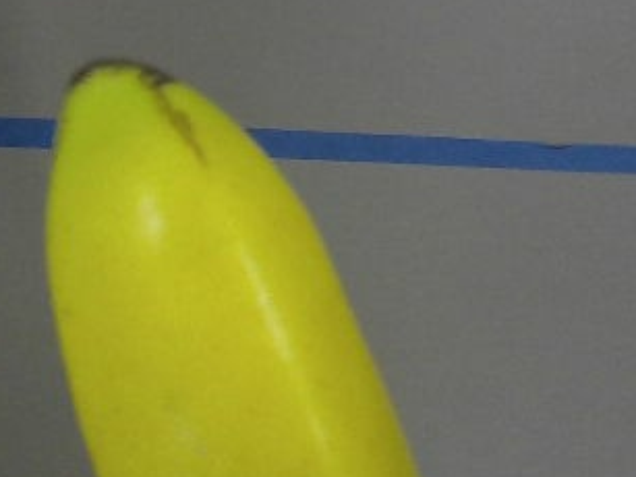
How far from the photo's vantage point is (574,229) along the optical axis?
35.1cm

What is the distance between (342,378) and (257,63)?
0.692 ft

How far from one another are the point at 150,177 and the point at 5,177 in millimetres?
192

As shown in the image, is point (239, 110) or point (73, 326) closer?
point (73, 326)

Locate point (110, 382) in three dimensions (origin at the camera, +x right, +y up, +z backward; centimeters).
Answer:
(-3.2, -2.2, -14.7)

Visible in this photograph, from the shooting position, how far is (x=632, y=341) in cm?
35.7

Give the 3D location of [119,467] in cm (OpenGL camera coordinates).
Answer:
(-3.1, -3.5, -14.9)

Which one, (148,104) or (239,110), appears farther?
(239,110)

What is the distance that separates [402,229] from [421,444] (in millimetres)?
78

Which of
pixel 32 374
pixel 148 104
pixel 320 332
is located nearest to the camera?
pixel 320 332

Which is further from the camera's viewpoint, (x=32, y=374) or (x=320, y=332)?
(x=32, y=374)

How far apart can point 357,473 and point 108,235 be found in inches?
2.03

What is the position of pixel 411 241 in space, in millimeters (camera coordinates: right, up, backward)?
(33, -1, -343)

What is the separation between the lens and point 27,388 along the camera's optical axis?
12.89 inches

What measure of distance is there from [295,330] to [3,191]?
0.22 meters

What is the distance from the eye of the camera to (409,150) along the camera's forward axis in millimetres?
340

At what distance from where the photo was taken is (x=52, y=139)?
1.060 ft

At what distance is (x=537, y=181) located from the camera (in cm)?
34.8

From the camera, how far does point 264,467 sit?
0.454 ft

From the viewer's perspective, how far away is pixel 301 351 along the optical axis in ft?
0.44

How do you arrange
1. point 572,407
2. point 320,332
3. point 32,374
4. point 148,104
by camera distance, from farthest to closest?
point 572,407, point 32,374, point 148,104, point 320,332

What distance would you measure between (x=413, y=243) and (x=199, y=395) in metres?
0.21

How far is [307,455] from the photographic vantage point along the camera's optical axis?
0.14 meters
